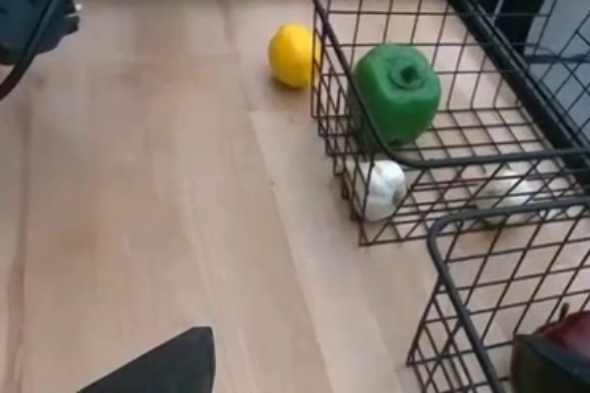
Which side of the gripper, from the camera's view, would an incorrect description put the green pepper at x=397, y=80 on, right or left? -> Left
If the gripper must move away from the green pepper at x=397, y=80, should it shift right or left in this view? -> Left
